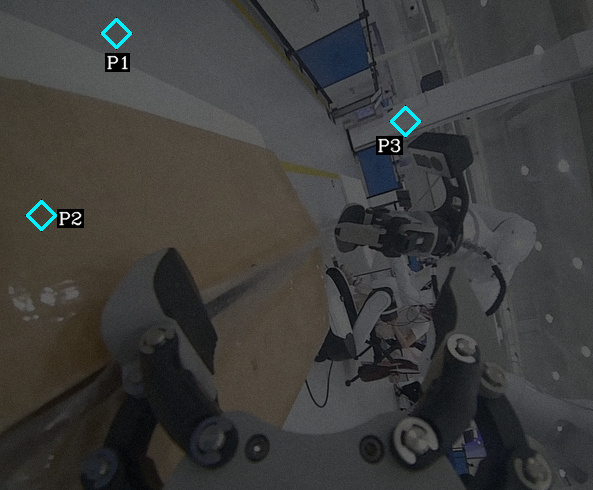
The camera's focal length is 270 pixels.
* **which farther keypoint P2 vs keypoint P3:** keypoint P3
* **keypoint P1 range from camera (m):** 1.24
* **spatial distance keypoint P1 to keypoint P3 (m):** 5.29
